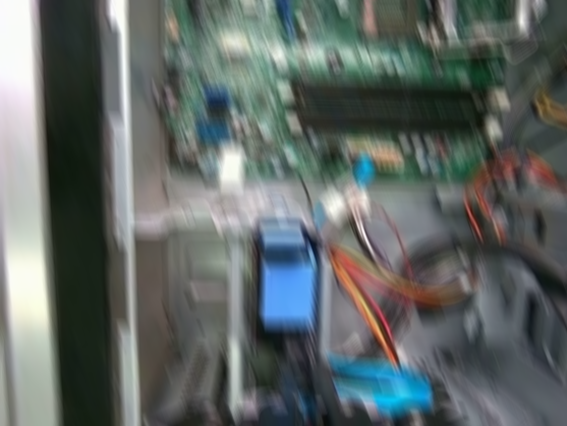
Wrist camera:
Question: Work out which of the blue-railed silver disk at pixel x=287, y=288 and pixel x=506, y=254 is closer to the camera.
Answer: That would be the blue-railed silver disk at pixel x=287, y=288.

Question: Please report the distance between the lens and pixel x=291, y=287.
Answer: The depth is 6.3 inches.

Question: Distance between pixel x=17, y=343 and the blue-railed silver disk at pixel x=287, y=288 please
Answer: About 3.9 inches, straight-line.

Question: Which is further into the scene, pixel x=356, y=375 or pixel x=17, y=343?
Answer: That's pixel x=356, y=375.

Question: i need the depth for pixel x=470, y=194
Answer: Maybe 12.0 inches.

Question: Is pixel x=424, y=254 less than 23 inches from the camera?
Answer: yep

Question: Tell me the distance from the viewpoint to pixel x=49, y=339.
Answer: It's roughly 5.5 inches from the lens.

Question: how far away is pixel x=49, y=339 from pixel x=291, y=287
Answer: approx 3.6 inches

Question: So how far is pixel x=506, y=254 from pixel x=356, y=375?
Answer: I'd say 4.8 inches.

